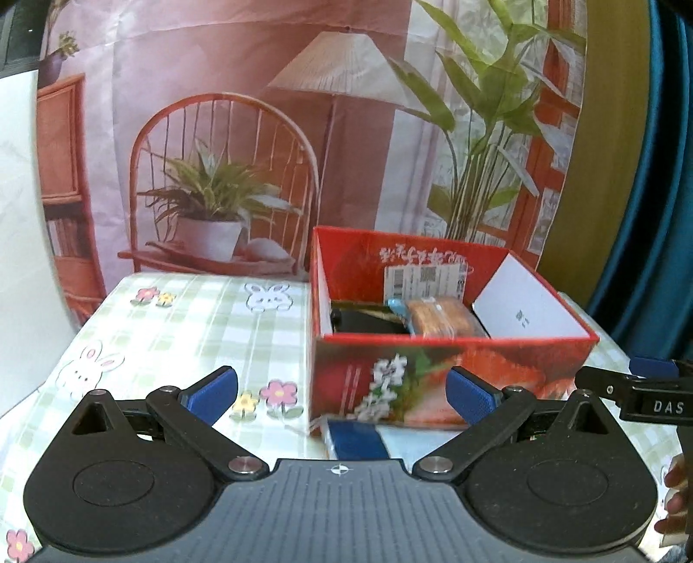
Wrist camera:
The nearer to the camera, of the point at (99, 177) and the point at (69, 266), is the point at (99, 177).
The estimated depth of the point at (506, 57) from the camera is 41.7 centimeters.
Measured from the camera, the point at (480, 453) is 6.2 centimeters away.
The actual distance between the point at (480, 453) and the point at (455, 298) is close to 40.5 centimeters.
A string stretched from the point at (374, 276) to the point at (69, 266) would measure 79.2 centimeters.
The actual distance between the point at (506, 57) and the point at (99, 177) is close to 86.3 centimeters.
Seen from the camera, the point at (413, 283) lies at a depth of 46.7 centimeters.
